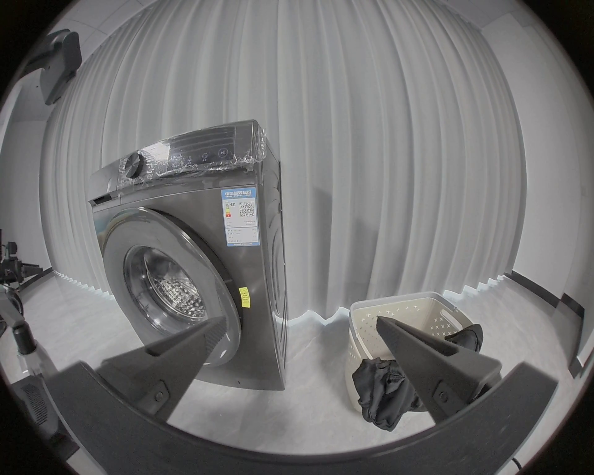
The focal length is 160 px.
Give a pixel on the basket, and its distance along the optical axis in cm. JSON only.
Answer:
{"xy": [408, 309], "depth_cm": 51.0}

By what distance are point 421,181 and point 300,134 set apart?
645mm

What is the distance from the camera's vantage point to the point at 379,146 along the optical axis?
0.615 m

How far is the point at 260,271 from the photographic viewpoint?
327 millimetres

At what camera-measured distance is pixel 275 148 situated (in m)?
0.641

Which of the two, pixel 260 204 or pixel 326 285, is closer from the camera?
pixel 260 204

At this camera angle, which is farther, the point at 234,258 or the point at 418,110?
the point at 418,110

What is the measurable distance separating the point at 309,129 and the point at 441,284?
1.228 metres

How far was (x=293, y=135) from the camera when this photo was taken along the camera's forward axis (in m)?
0.632

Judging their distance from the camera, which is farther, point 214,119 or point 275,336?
point 214,119

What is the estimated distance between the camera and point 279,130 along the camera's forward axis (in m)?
0.598

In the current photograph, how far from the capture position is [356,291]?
86.2 cm

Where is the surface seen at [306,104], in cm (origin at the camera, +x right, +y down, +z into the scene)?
(4.4, -62.1, 62.4)

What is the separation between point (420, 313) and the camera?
1.674 feet

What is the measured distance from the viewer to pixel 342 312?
934 mm

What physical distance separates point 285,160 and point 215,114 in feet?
1.556

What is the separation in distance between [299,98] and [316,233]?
0.652m

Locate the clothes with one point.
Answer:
[387,382]

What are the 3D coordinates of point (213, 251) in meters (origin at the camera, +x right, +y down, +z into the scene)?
(-0.176, 0.031, 0.315)
